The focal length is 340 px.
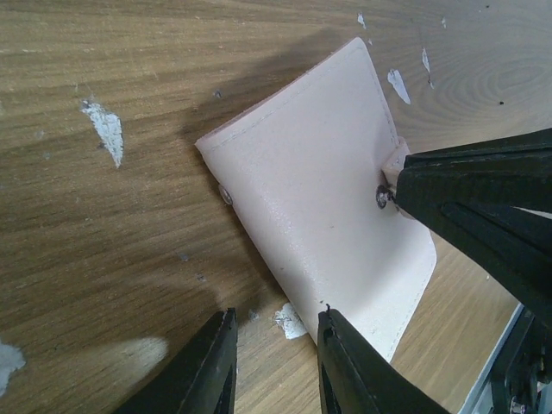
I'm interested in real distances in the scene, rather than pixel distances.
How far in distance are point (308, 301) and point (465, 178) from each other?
58 millimetres

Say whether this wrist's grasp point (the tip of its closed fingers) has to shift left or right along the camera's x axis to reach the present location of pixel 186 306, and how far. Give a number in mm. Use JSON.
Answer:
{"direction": "left", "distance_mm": 25}

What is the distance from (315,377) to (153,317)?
71mm

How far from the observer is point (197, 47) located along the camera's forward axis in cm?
9.3

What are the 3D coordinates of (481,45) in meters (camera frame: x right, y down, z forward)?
(0.145, -0.116, 0.235)

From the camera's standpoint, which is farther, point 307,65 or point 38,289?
point 307,65

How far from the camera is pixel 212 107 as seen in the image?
9.6cm

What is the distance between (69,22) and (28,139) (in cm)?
2.7

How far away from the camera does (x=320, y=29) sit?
0.125 meters

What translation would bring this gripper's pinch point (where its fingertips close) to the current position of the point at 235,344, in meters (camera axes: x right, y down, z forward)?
(-0.012, 0.004, 0.001)

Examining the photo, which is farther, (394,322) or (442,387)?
(442,387)

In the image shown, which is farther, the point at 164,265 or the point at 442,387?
the point at 442,387

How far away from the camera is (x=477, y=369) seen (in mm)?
240

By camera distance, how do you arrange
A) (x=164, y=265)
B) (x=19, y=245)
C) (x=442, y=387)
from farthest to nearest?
(x=442, y=387)
(x=164, y=265)
(x=19, y=245)

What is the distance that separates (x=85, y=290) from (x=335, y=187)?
75 mm

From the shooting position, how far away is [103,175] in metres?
0.078

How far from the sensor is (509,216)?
4.29 inches

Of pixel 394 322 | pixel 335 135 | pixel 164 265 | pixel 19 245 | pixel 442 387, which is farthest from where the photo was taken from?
pixel 442 387

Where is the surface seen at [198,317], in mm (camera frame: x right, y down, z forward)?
(-21, 30, 94)

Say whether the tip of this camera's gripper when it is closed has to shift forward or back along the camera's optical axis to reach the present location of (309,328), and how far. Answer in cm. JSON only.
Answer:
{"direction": "forward", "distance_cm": 1.8}

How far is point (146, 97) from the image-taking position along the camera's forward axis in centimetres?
8.4

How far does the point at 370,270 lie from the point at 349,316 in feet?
0.062

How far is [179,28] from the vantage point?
0.089 metres

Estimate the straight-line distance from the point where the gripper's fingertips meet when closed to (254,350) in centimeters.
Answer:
1.8

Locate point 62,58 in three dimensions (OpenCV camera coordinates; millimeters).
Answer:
(-46, -33, 72)

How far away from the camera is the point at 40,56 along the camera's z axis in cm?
6.9

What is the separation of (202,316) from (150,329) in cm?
1.5
